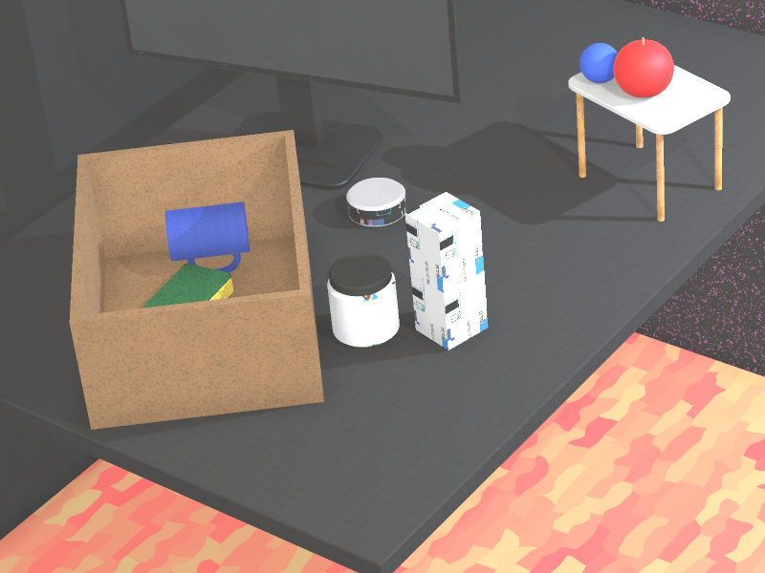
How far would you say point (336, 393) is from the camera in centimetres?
288.3

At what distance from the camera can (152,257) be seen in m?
3.172

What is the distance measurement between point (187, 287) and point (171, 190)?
16.0cm

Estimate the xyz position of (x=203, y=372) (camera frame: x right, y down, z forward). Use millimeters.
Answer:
(-227, 109, 2828)

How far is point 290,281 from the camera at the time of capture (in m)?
3.095

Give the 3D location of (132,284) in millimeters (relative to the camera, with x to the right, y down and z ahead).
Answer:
(-349, -3, 3121)

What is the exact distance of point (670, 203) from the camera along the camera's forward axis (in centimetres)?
317.8

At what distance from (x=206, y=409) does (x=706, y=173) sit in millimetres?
851

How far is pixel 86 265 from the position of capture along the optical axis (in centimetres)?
291.8

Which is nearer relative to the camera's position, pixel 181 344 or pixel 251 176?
pixel 181 344

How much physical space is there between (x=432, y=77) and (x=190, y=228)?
423mm

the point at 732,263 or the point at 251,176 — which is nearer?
the point at 251,176

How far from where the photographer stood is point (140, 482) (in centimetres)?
383.7

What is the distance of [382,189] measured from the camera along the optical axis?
10.523 ft

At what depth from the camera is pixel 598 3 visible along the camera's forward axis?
368.2 cm

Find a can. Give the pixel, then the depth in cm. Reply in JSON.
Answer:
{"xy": [377, 201], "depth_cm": 318.2}

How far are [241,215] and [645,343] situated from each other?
3.962 feet

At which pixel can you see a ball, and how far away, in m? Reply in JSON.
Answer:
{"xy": [598, 62], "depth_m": 3.122}

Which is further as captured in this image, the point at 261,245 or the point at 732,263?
the point at 732,263
